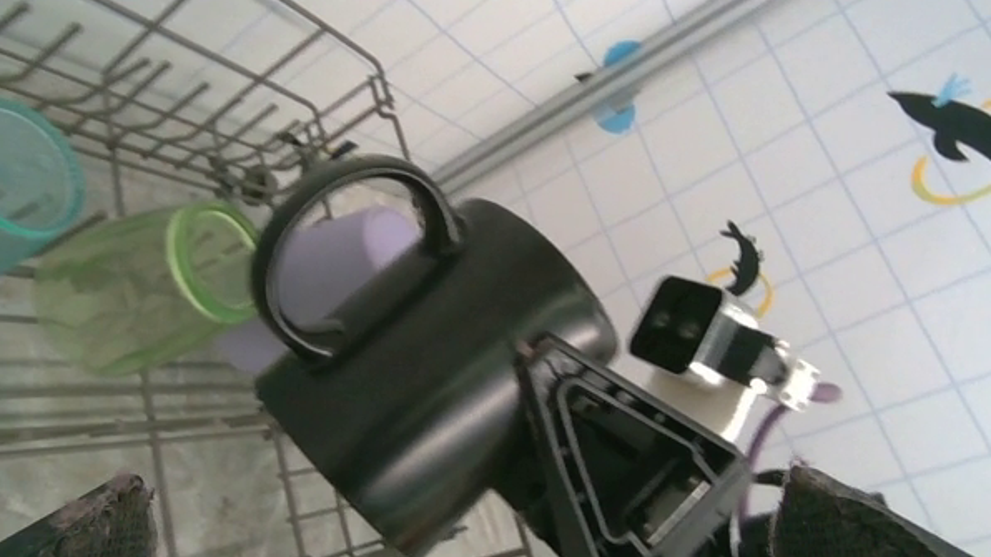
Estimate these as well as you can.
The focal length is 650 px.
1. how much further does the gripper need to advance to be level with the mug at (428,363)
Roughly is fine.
Approx. 9 cm
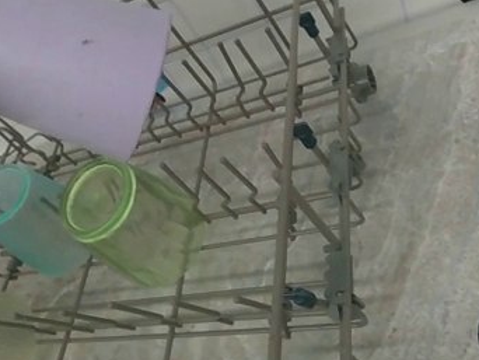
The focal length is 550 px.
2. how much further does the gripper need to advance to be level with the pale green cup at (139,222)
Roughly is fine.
Approx. 24 cm
